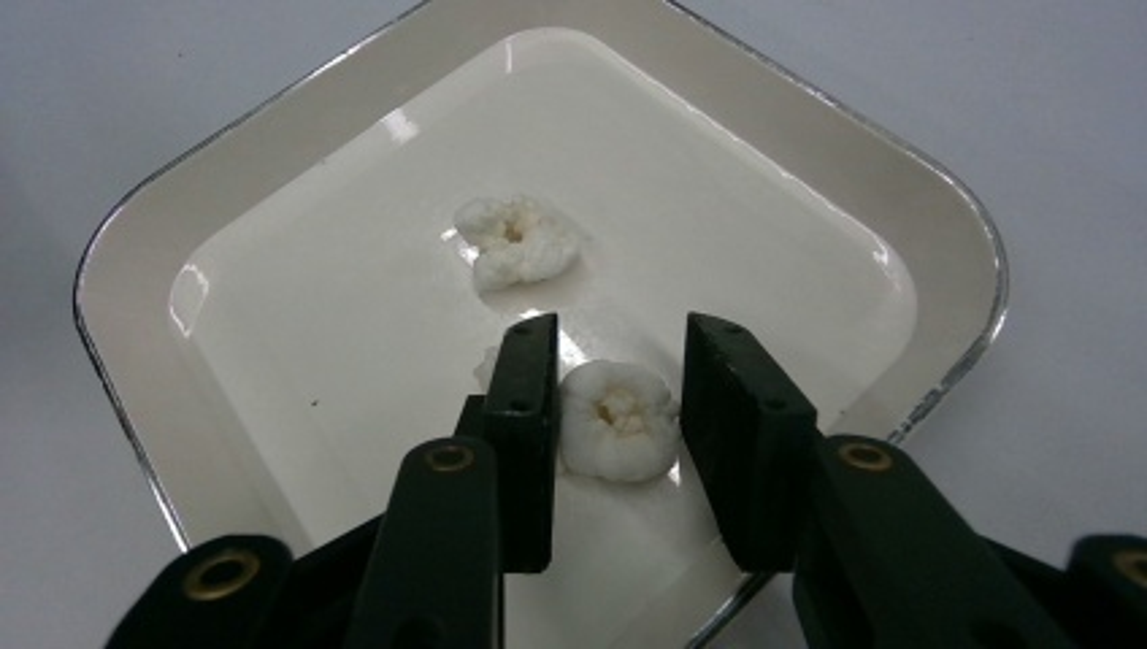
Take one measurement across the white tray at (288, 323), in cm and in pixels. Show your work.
Real size ≈ 17.5 cm
Edge pixels: (81, 331), (936, 167)
Size in pixels = sqrt((936 - 81)^2 + (331 - 167)^2) = 871 px
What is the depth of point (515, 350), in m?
0.087
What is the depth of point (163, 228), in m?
0.140
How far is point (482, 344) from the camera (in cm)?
12.6
